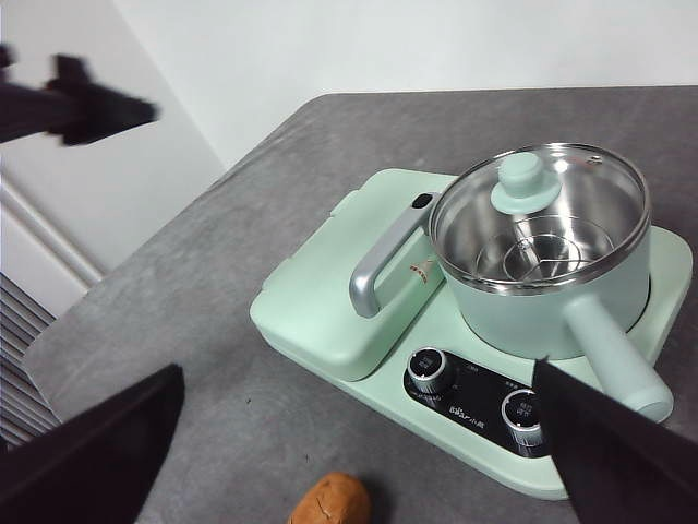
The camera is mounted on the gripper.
Question: camera to point <596, 471> distance pls
A. 51 mm B. 95 mm
Answer: B. 95 mm

Question: Say the depth of point <107, 129>.
A. 198 mm B. 313 mm
Answer: B. 313 mm

Question: Camera-wise, point <570, 282> or point <570, 263>, which is closer?
A. point <570, 263> B. point <570, 282>
Answer: B. point <570, 282>

Question: Judging by depth only, is point <538, 151> nearer to the viewer than point <91, 135>?
A. Yes B. No
Answer: B. No

Question: does point <284, 162> sit further than 2000 mm away from the lens
A. No B. Yes
Answer: A. No

Question: How far is it from point <107, 129> over to point <538, 151>?
A. 607 mm B. 165 mm C. 86 mm D. 316 mm
Answer: D. 316 mm

